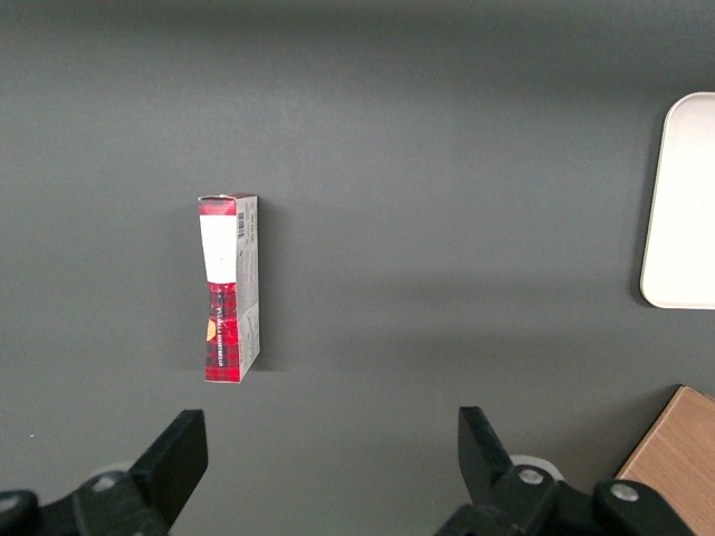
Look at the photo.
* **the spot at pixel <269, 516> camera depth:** 61.2 centimeters
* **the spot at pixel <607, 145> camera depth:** 51.7 centimeters
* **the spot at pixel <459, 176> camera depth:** 52.2 centimeters
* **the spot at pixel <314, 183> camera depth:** 52.4 centimeters
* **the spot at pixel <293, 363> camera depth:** 56.9 centimeters
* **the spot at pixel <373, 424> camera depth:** 58.5 centimeters
